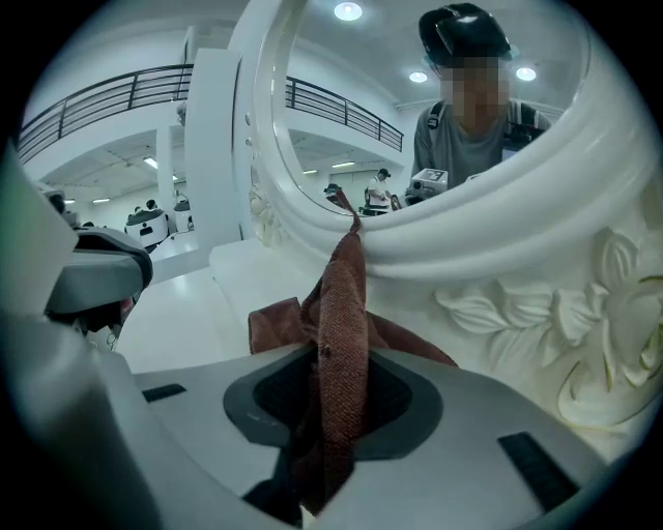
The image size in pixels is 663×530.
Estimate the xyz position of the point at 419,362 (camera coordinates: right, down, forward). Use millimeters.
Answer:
(45, 54, 71)

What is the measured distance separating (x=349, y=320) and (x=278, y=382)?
0.051 m

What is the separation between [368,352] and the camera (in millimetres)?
81

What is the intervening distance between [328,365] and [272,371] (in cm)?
2.9

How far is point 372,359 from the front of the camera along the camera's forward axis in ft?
0.249

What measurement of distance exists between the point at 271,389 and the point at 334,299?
0.194 feet

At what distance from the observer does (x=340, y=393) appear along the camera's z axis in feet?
0.215

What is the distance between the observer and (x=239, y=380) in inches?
2.18

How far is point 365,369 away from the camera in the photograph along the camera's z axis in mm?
73

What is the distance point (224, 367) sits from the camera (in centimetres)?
6.2

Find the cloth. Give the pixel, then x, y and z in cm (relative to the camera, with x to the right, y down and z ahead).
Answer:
[339,332], at (0.2, 3.7, 8.0)

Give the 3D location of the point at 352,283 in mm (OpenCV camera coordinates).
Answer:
(11, 12, 98)

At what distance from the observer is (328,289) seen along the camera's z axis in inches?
3.74

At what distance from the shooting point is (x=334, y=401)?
0.065 meters
